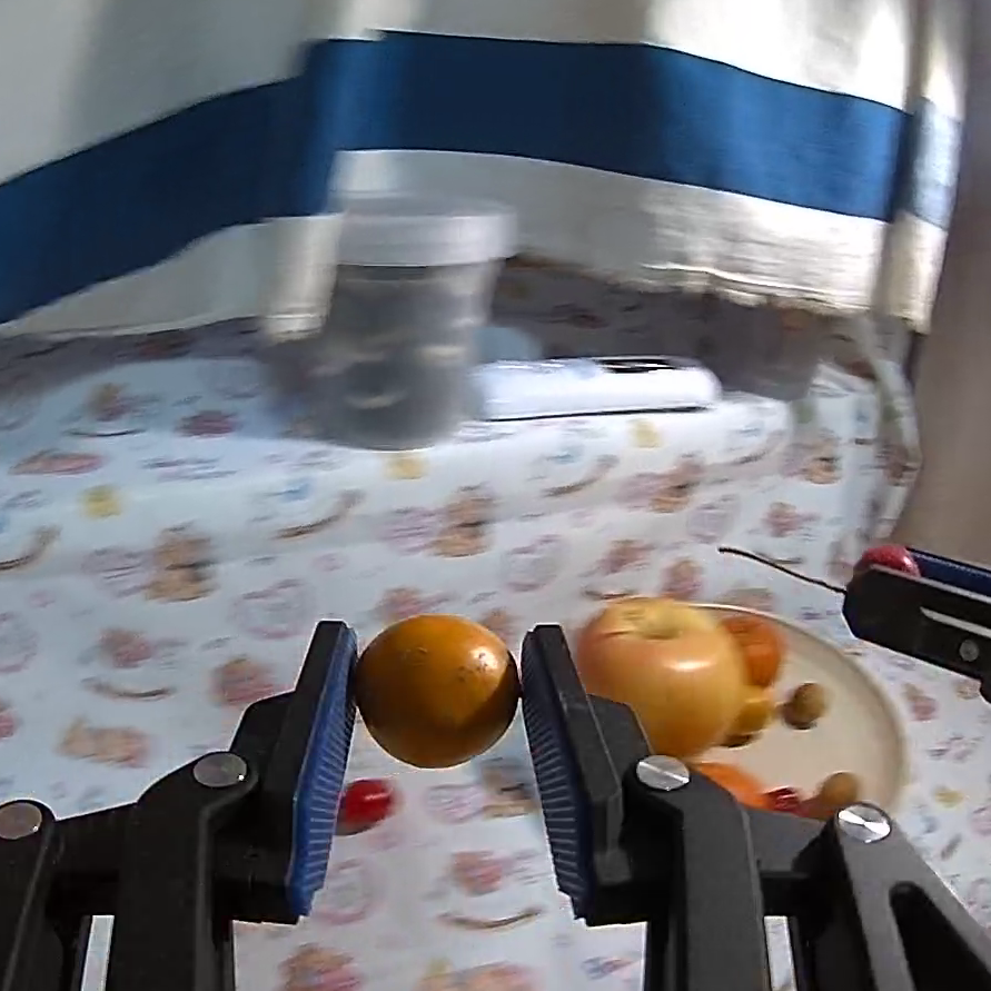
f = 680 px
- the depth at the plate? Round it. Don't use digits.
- thirty-one centimetres
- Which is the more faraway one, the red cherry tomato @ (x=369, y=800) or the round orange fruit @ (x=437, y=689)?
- the red cherry tomato
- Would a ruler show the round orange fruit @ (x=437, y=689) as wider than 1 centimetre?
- yes
